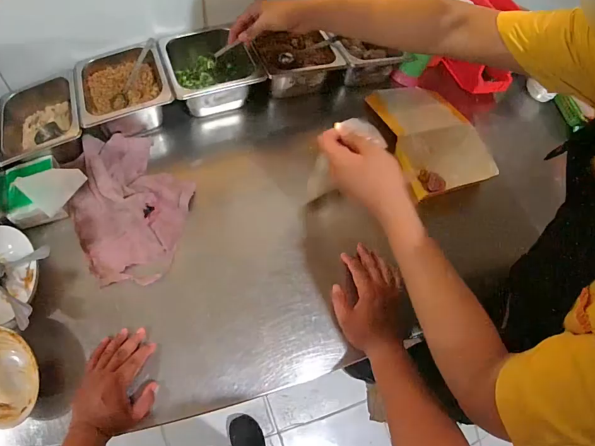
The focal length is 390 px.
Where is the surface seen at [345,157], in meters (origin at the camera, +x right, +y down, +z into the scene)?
(0.060, -0.079, 0.469)

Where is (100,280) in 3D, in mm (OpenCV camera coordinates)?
(-305, 88, 548)

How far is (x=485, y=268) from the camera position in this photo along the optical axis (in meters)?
0.615

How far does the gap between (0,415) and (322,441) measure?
1.150 meters

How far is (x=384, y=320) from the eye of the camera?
0.548 metres

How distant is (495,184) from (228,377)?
0.633 m

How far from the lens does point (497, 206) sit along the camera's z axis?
0.699m

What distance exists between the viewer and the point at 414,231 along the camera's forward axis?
0.428 meters

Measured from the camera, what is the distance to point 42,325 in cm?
52.1

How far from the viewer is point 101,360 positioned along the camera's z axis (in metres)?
0.484

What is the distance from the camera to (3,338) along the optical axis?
1.474ft

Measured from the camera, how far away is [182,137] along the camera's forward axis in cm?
71.4

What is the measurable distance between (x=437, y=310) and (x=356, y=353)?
22.5 cm

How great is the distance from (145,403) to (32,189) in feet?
1.245

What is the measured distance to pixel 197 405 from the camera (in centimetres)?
51.4

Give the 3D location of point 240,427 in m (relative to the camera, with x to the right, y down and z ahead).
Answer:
(-0.176, 0.717, 1.226)
